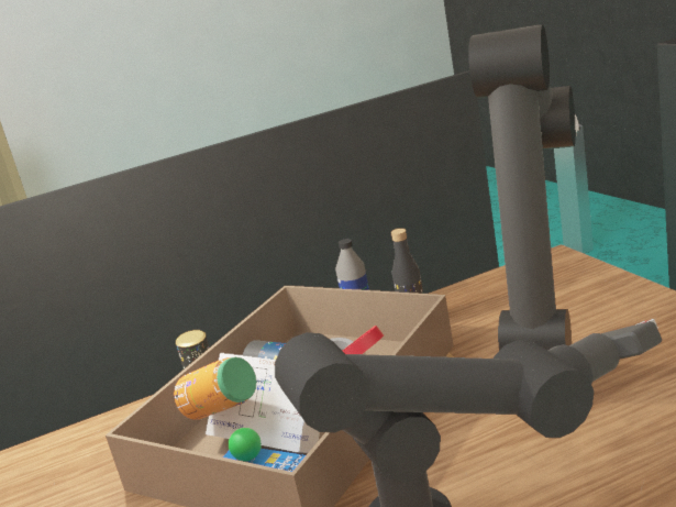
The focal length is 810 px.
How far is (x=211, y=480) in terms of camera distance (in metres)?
1.30

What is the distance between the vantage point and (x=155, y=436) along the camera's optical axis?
59.20 inches

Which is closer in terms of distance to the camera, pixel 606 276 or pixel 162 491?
pixel 162 491

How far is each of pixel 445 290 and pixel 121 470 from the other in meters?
0.90

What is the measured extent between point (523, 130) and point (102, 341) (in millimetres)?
1211

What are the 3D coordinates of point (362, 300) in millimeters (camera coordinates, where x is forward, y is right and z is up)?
(1769, 53, -103)

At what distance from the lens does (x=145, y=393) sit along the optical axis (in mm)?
2111

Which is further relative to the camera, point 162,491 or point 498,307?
point 498,307

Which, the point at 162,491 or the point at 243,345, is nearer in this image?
the point at 162,491

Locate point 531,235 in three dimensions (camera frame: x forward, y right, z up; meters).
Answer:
(1.381, 0.327, 0.030)

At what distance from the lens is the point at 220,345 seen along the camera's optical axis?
1.66 m

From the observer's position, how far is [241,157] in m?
2.04

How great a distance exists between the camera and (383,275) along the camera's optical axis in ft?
7.54

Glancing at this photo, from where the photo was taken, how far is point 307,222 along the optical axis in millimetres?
2161

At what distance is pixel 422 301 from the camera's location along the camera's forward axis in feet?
5.55

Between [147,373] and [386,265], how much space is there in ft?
2.37

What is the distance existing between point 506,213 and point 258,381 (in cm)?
53.0
